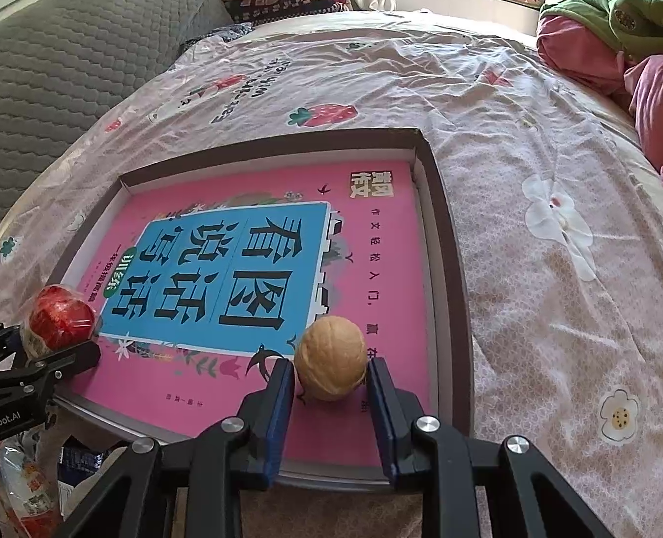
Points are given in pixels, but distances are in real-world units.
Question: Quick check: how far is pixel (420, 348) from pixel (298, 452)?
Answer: About 73 millimetres

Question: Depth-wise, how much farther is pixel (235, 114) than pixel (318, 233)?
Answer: About 156 millimetres

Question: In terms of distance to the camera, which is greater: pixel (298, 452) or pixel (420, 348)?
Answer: Pixel (420, 348)

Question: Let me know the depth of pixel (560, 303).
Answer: About 137 millimetres

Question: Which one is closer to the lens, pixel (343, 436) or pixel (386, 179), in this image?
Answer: Pixel (343, 436)

